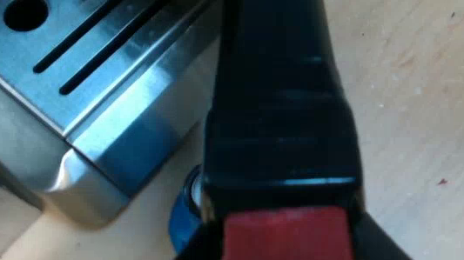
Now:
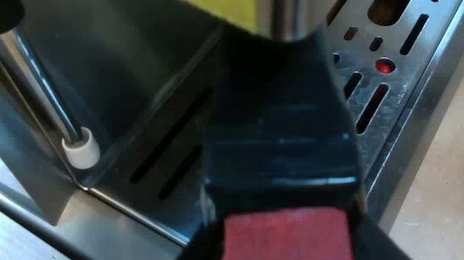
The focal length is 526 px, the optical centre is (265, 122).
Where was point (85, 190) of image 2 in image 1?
out of view
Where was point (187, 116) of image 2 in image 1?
out of view
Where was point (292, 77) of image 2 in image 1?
moved
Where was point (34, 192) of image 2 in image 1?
out of view
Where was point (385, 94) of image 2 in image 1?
out of view
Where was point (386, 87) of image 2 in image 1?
out of view
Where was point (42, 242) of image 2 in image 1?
out of view
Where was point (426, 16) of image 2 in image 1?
out of view
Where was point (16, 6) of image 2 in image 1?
out of view
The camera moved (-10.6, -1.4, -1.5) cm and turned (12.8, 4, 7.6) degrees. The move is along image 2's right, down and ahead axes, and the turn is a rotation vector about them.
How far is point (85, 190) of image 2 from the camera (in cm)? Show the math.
Same point in image 1: out of view, so can't triangulate
Depth by eye ≈ 24.6 cm
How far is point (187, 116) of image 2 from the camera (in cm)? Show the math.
Same point in image 1: out of view, so can't triangulate
Depth by eye ≈ 27.1 cm
